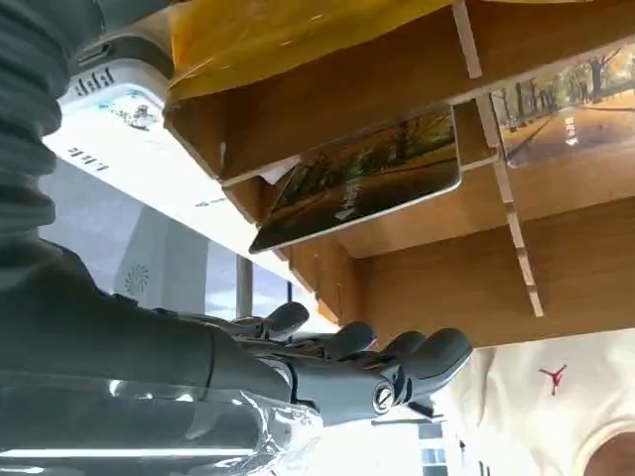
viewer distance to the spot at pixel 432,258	24.3 centimeters
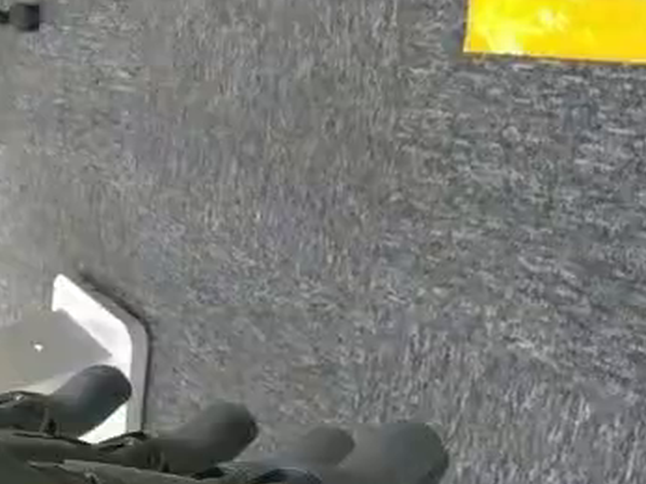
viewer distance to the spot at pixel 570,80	64.8 centimeters
